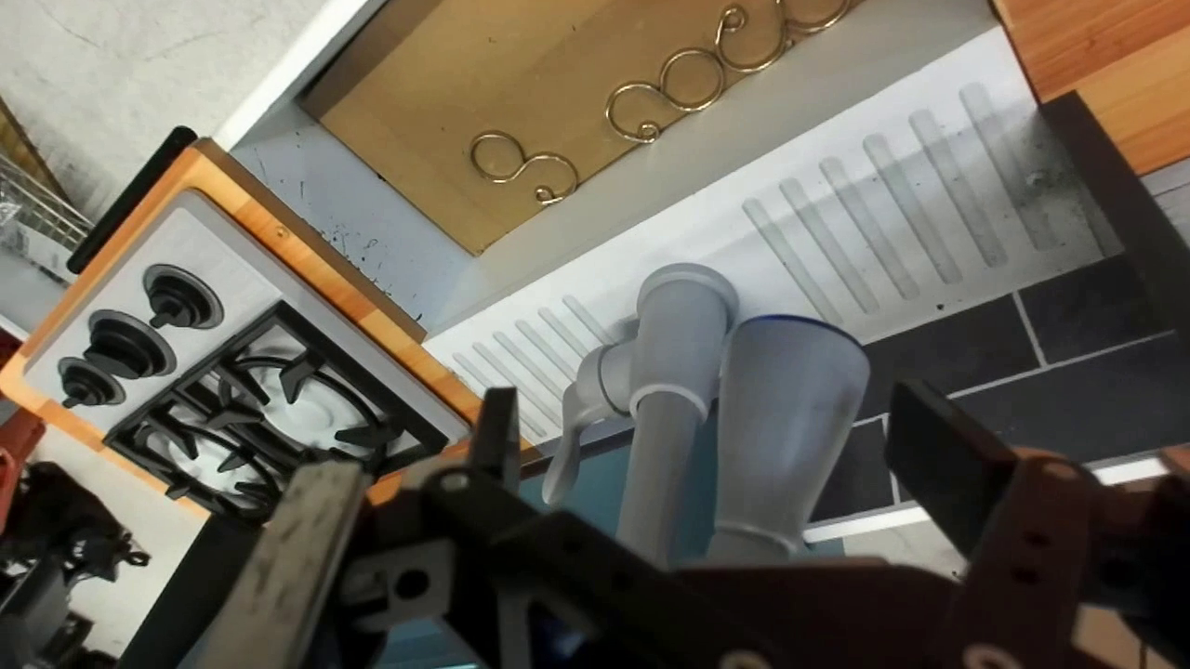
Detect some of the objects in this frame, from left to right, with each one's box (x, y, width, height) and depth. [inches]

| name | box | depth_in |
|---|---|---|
| toy gas stove | [24, 191, 444, 330] | 18.0 |
| black stove knob | [60, 359, 65, 49] | 19.5 |
| black handle | [66, 125, 132, 149] | 17.2 |
| black stove knob | [83, 315, 90, 64] | 17.9 |
| black stove knob | [148, 275, 65, 53] | 16.1 |
| gold metal hook | [604, 47, 122, 97] | 16.0 |

